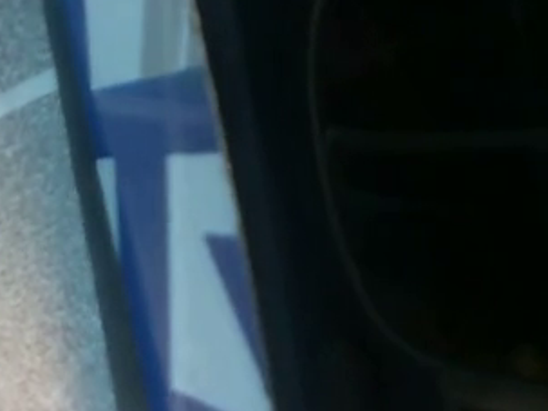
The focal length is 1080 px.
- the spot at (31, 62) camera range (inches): 5.6
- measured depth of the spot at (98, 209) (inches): 5.7
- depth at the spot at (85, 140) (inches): 5.6
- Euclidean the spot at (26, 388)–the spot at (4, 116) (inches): 1.4
